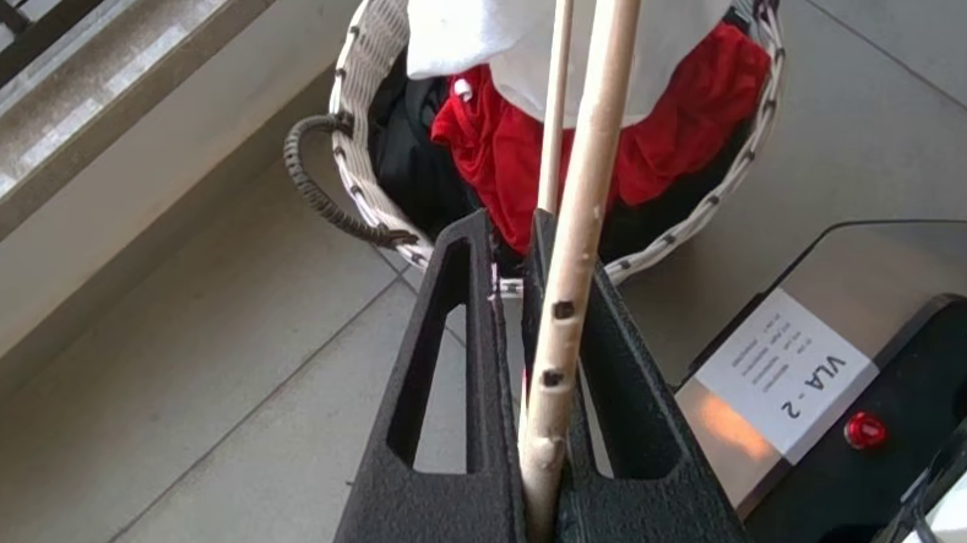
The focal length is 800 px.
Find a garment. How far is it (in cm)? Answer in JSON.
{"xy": [483, 128], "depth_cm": 67.0}
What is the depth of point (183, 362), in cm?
104.5
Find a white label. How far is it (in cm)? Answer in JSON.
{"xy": [788, 373], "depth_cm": 65.0}
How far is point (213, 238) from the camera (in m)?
1.090
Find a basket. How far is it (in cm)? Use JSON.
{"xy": [380, 23], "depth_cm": 74.2}
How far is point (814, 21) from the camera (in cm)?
101.9
